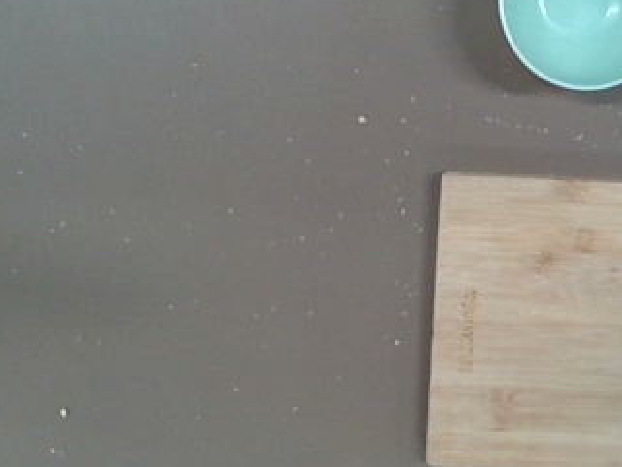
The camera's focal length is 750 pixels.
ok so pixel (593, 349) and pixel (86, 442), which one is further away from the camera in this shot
pixel (86, 442)
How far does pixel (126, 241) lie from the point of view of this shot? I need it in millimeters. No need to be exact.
604 mm
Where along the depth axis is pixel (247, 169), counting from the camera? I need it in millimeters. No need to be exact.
576 mm
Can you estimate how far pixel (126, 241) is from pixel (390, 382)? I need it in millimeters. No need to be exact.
232 mm
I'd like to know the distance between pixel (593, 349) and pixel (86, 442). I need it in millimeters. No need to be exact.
418 mm
